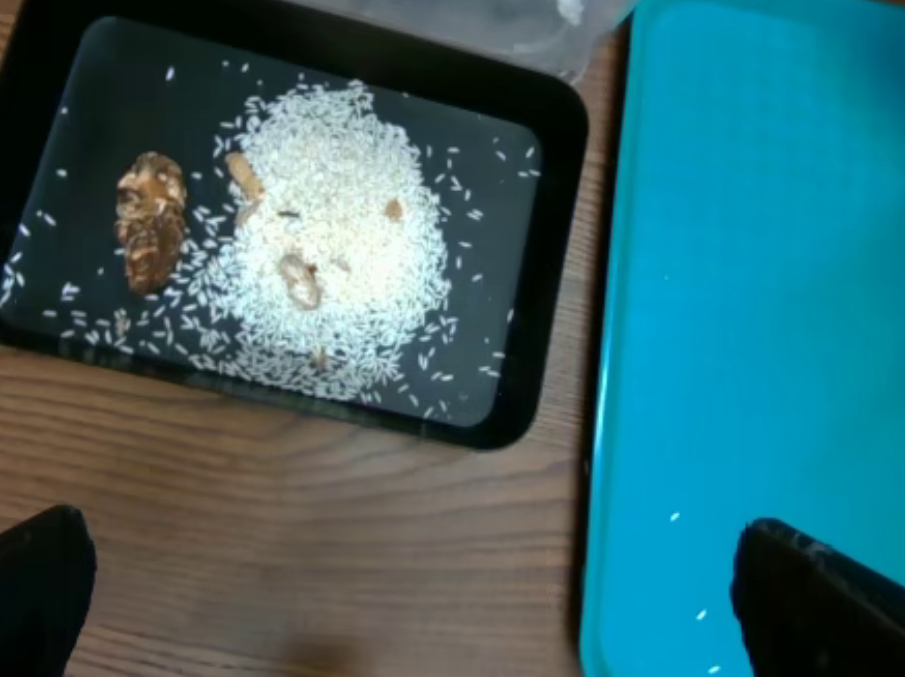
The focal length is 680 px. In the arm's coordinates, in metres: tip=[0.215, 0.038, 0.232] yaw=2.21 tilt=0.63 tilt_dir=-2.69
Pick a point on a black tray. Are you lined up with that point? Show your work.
Black tray: pixel (121, 21)
Going straight down, the gripper lands at: (347, 454)
Error right in the picture ≈ -0.122 m
Error up in the picture ≈ 0.216 m
Picture right, in the arm's axes = (cos(yaw), sin(yaw)) = (cos(2.21), sin(2.21)) = (-0.597, 0.803)
Picture up, in the arm's axes = (-sin(yaw), cos(yaw)) = (-0.803, -0.597)
Move = error right * picture right + error up * picture up = -0.122 * (-0.597, 0.803) + 0.216 * (-0.803, -0.597) = (-0.101, -0.227) m
Goal = tip + move = (0.215, 0.038) + (-0.101, -0.227) = (0.114, -0.189) m
Length of the move = sqrt((-0.101)^2 + (-0.227)^2) = 0.248 m
Lined up (within 0.02 m)? 0.248 >= 0.02, so no
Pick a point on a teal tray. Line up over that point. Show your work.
Teal tray: pixel (850, 141)
Going straight down, the gripper lands at: (347, 454)
Error right in the picture ≈ 0.290 m
Error up in the picture ≈ 0.182 m
Picture right, in the arm's axes = (cos(yaw), sin(yaw)) = (cos(2.21), sin(2.21)) = (-0.597, 0.803)
Picture up, in the arm's axes = (-sin(yaw), cos(yaw)) = (-0.803, -0.597)
Move = error right * picture right + error up * picture up = 0.290 * (-0.597, 0.803) + 0.182 * (-0.803, -0.597) = (-0.319, 0.124) m
Goal = tip + move = (0.215, 0.038) + (-0.319, 0.124) = (-0.104, 0.162) m
Length of the move = sqrt((-0.319)^2 + 0.124^2) = 0.342 m
Lined up to begin with (within 0.02 m)? 0.342 >= 0.02, so no
